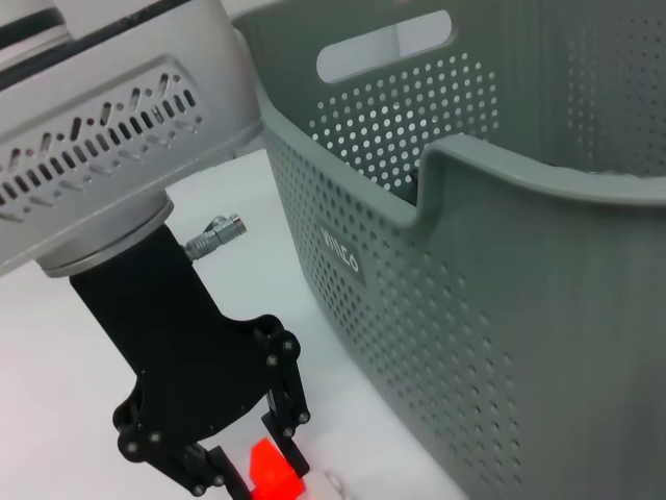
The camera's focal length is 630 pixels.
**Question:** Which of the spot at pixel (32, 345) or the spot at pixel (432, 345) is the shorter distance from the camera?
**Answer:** The spot at pixel (432, 345).

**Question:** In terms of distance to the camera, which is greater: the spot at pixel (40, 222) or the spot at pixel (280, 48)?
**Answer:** The spot at pixel (280, 48).

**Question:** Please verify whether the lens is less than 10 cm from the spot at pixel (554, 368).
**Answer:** Nope.

